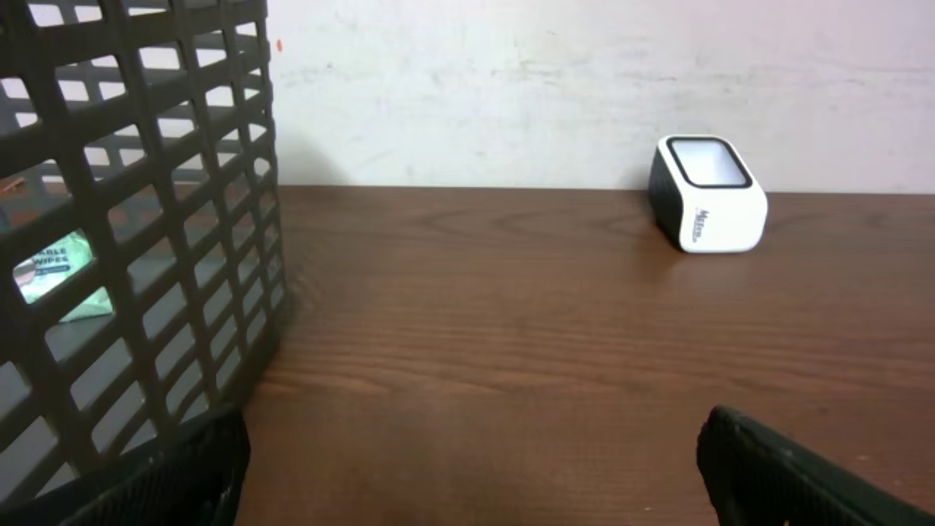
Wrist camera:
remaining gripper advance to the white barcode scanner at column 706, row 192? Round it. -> 14 inches or so.
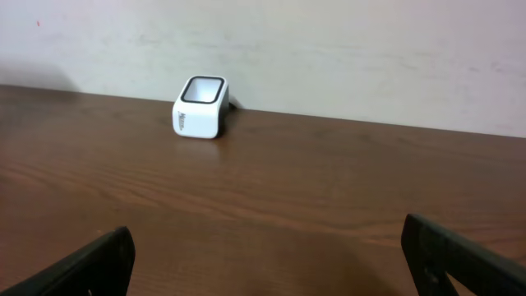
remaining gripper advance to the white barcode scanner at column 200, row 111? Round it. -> 15 inches or so.
